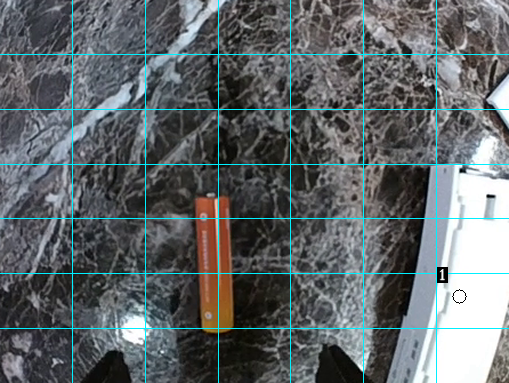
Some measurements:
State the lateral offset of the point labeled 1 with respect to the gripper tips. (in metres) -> right by 0.069
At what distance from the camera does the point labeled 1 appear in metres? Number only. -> 0.094
